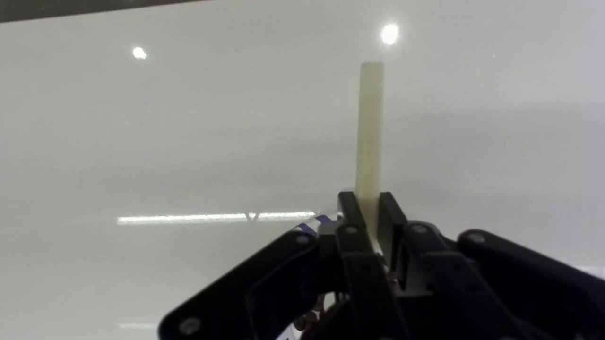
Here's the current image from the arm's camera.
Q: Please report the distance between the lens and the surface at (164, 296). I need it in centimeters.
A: 26.9 centimetres
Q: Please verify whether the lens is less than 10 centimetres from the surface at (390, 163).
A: no
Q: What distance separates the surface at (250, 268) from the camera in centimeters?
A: 10.6 centimetres
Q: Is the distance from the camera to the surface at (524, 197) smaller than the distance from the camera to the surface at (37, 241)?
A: yes
